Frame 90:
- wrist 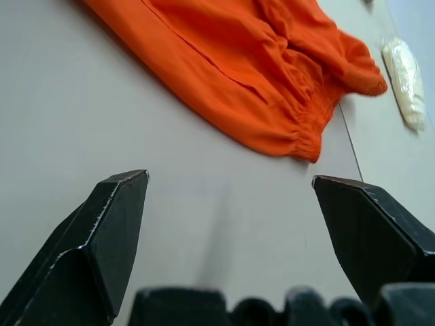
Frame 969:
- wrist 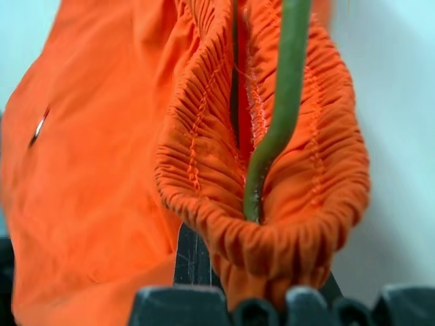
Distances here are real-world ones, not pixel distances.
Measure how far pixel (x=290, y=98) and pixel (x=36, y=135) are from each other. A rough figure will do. 197mm
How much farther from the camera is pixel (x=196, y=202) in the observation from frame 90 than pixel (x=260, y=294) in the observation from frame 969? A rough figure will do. 100mm
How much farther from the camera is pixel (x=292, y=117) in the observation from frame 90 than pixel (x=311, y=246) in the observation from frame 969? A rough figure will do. 177mm
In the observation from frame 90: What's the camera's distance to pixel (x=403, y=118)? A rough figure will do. 470mm
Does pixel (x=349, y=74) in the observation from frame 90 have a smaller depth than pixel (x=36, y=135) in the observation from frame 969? No
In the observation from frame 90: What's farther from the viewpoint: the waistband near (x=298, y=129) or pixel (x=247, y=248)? The waistband near (x=298, y=129)
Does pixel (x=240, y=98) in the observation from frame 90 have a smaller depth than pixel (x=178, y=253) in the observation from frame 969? No
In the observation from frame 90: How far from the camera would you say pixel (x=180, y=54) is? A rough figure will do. 191mm
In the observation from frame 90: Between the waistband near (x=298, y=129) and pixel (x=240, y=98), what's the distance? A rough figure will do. 67mm
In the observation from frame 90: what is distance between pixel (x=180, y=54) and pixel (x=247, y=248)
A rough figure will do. 143mm
